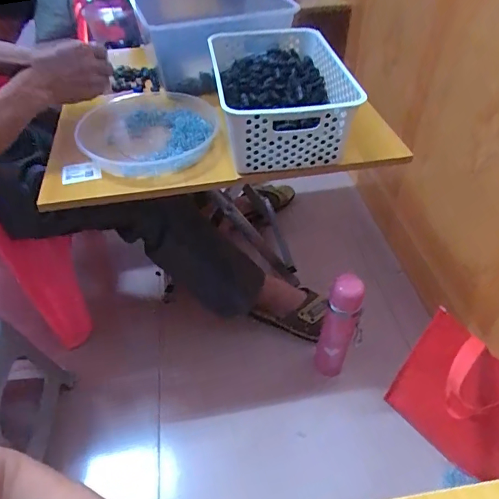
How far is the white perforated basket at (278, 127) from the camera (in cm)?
67.9
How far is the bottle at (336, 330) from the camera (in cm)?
84.8
